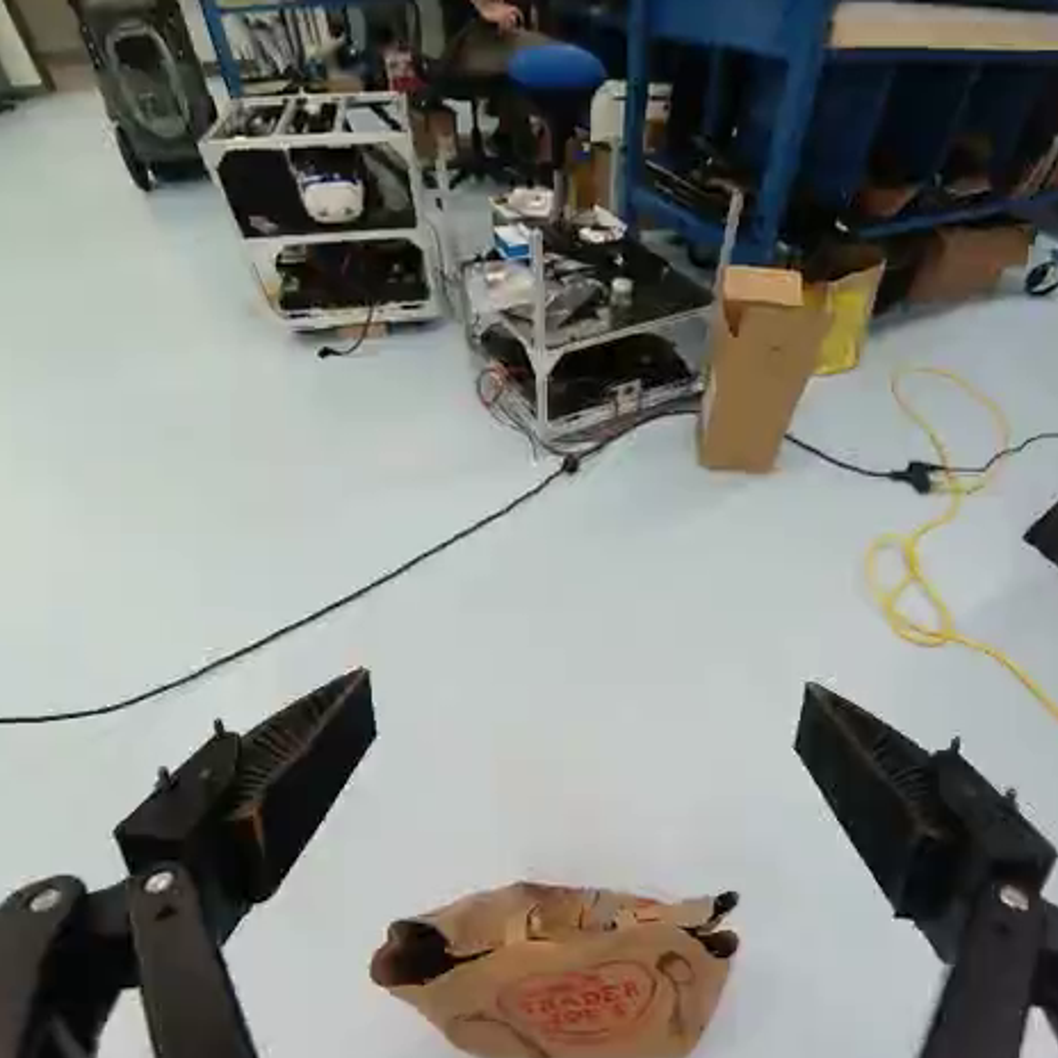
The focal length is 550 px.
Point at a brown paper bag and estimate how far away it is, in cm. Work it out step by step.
Location: (530, 970)
Edge pixels: (372, 971), (726, 971)
Apparent size = 726 - 372 = 354 px
True size ≈ 35.2 cm
Distance = focal length * true size / apparent size = 550 * 35.2 / 354 = 54.7 cm
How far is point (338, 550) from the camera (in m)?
1.26
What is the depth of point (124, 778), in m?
0.92
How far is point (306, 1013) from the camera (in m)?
0.74
